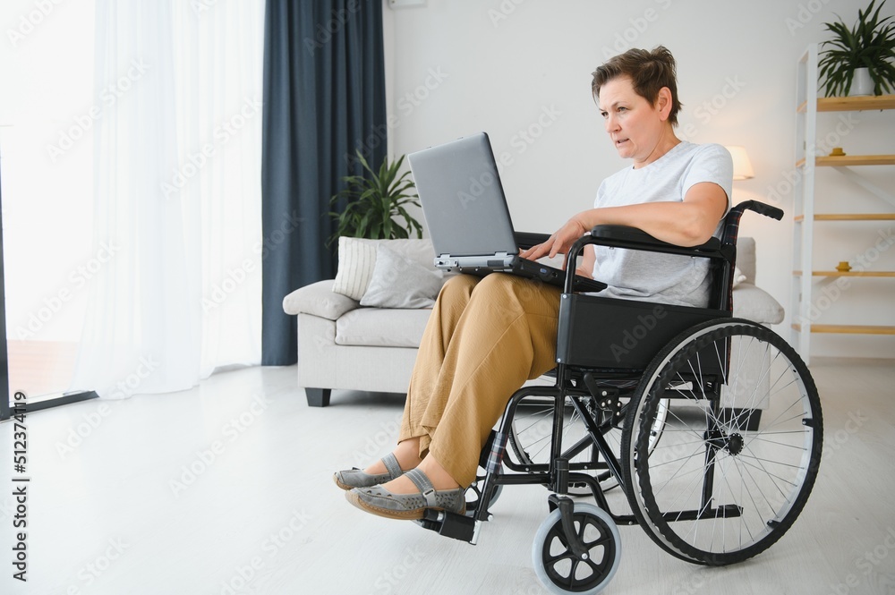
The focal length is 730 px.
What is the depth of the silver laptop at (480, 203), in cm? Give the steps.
Opposite edges: (471, 136), (558, 287)
Actual size: about 31.9 cm
Size in pixels = sqrt((558 - 471)^2 + (287 - 136)^2) = 174 px
Depth = focal length * actual size / size in pixels = 730 * 31.9 / 174 = 133.8 cm
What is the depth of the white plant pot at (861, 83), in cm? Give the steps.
Opposite edges: (861, 67), (861, 96)
Actual size: about 16.0 cm
Size in pixels = 96 - 67 = 29 px
Depth = focal length * actual size / size in pixels = 730 * 16.0 / 29 = 402.8 cm
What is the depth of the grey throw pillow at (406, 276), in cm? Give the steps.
Opposite edges: (371, 274), (437, 296)
Actual size: about 28.4 cm
Size in pixels = sqrt((437 - 371)^2 + (296 - 274)^2) = 70 px
Depth = focal length * actual size / size in pixels = 730 * 28.4 / 70 = 296.2 cm
